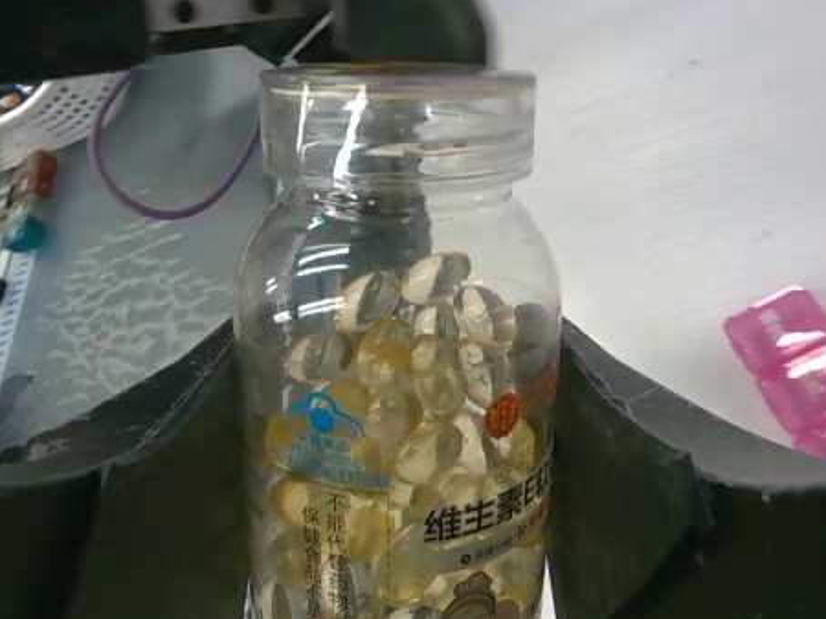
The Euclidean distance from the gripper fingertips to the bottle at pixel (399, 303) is 6 cm.
